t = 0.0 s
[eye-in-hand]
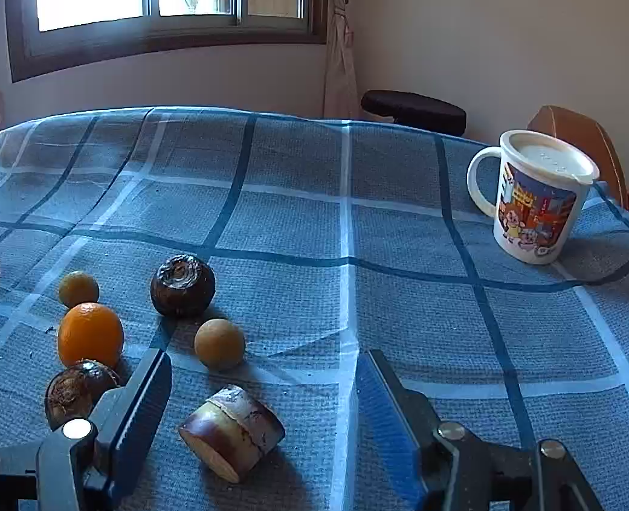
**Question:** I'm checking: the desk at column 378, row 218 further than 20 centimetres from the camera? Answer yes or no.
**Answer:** yes

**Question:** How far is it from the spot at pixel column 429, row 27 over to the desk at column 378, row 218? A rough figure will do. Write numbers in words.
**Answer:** two hundred twenty-seven centimetres

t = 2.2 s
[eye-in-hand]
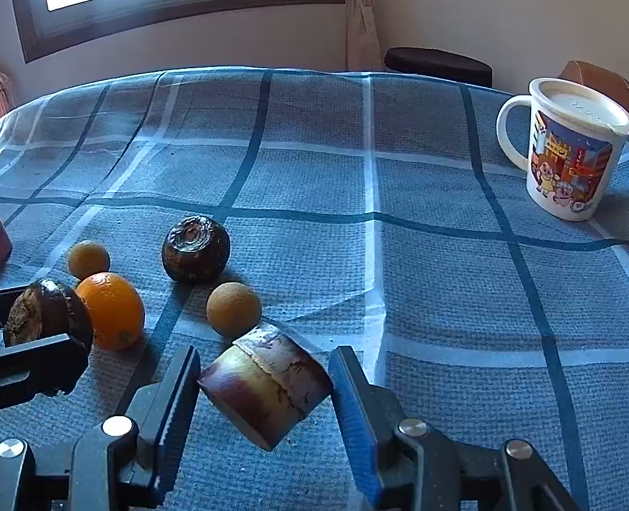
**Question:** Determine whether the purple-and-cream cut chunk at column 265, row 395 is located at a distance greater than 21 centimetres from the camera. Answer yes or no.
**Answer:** no

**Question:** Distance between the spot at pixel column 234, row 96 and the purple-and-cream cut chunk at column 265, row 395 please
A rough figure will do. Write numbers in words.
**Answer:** thirty-three centimetres

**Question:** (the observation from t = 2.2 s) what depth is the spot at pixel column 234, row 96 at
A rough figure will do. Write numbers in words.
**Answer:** thirty-five centimetres

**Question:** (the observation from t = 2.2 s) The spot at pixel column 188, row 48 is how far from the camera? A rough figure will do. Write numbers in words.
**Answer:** one hundred twenty-nine centimetres

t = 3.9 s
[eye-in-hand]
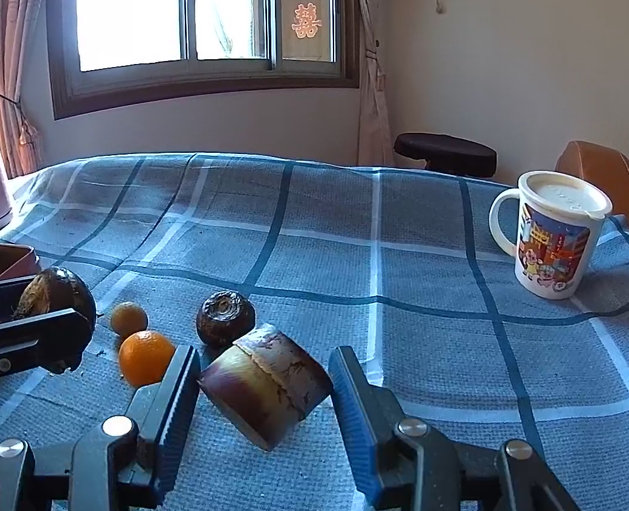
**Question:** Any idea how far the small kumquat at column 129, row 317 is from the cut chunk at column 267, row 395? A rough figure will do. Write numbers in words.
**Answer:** seventeen centimetres

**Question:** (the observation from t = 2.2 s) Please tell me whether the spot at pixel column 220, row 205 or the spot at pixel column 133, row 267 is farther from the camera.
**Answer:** the spot at pixel column 220, row 205

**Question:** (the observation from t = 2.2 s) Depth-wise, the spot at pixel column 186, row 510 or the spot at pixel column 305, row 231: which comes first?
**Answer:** the spot at pixel column 186, row 510

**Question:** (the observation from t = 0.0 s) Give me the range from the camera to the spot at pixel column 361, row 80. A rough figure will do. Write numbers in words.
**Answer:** two hundred thirty-eight centimetres

